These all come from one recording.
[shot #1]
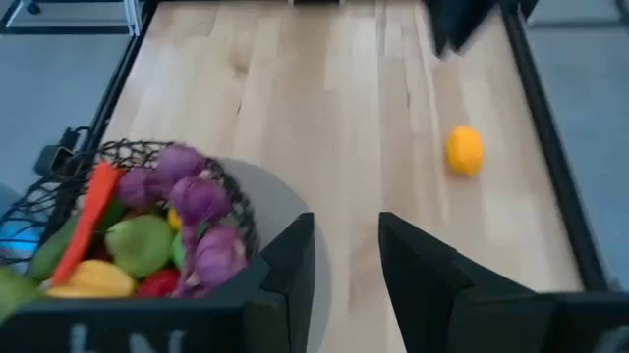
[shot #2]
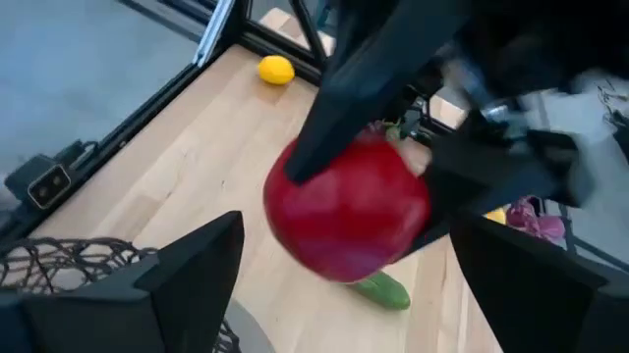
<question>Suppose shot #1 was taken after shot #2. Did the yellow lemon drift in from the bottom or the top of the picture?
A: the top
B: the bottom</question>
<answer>A</answer>
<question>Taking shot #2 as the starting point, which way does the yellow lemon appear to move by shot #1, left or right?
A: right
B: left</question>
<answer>A</answer>
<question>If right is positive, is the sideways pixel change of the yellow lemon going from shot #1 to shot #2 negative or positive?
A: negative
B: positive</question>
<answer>A</answer>
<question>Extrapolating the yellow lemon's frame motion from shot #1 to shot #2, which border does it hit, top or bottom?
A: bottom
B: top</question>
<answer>B</answer>
